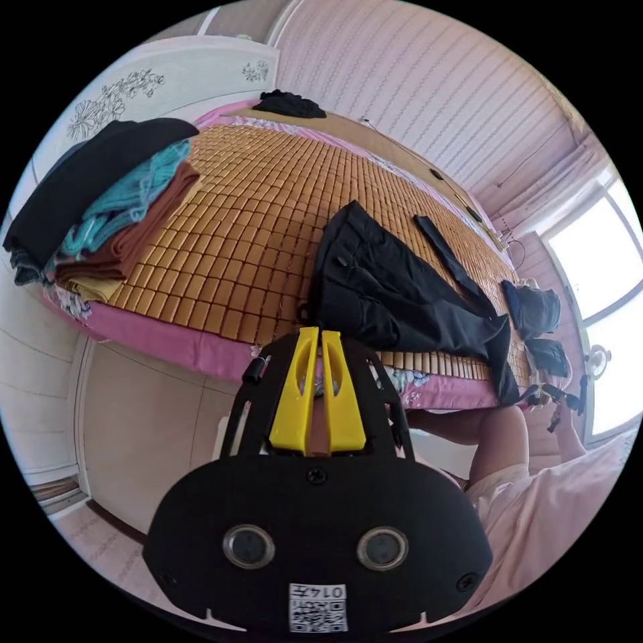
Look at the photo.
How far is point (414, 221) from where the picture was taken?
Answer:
50.7 centimetres
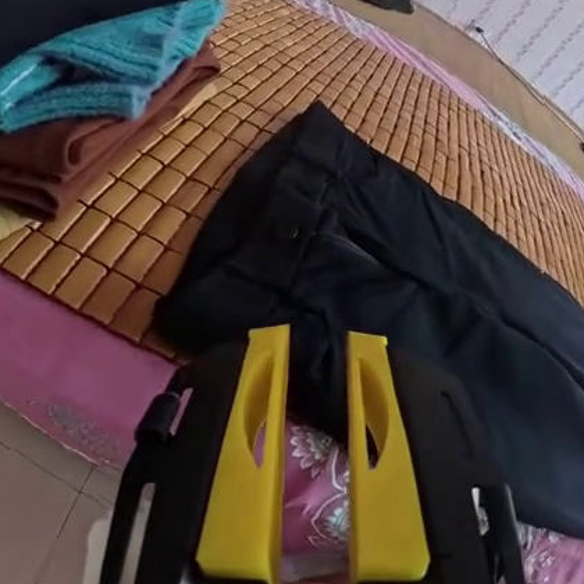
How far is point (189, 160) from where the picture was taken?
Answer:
34.6 centimetres
